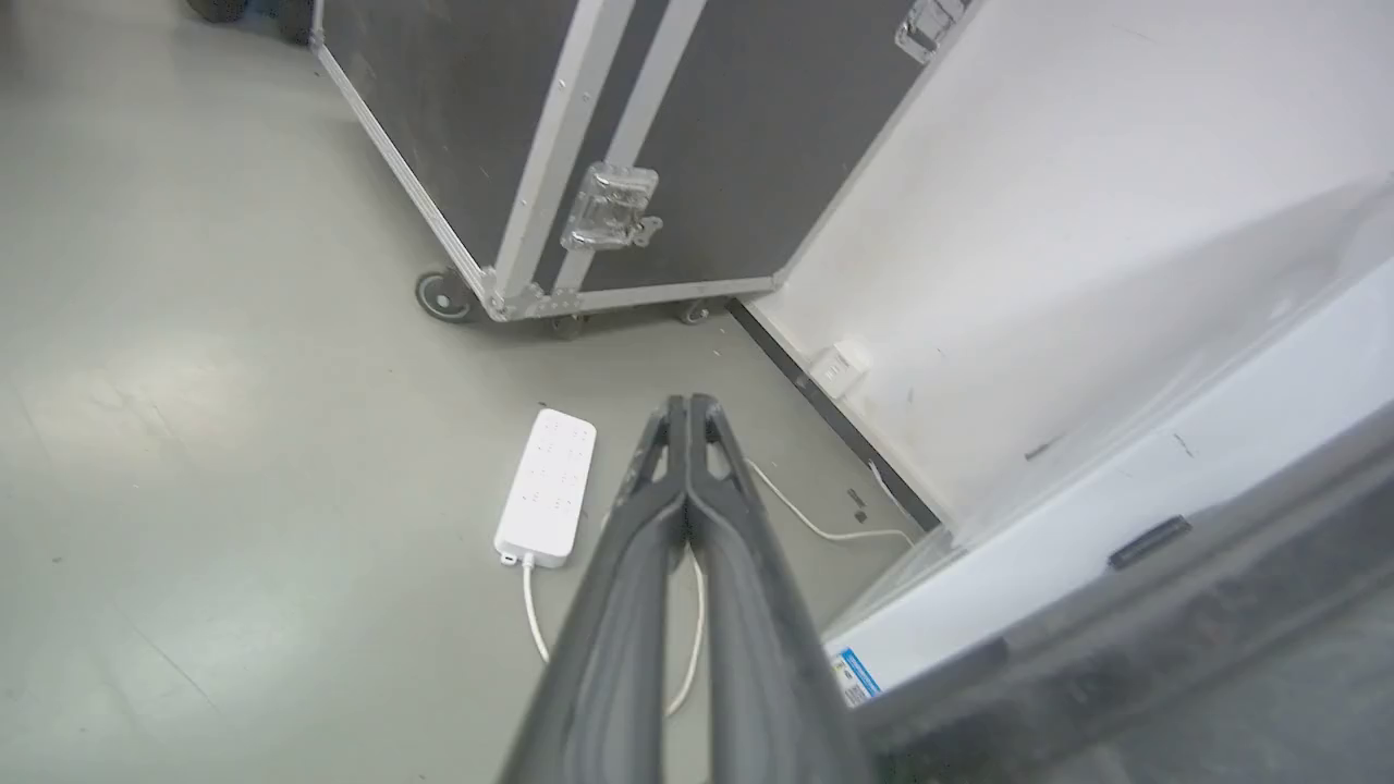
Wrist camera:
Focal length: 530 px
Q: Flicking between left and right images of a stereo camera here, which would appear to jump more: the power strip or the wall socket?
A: The power strip.
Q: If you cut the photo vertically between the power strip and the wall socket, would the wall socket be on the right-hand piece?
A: Yes.
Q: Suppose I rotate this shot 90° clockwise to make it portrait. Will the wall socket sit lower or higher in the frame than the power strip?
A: Lower.
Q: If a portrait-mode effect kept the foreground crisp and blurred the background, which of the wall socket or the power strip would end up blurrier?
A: The wall socket.
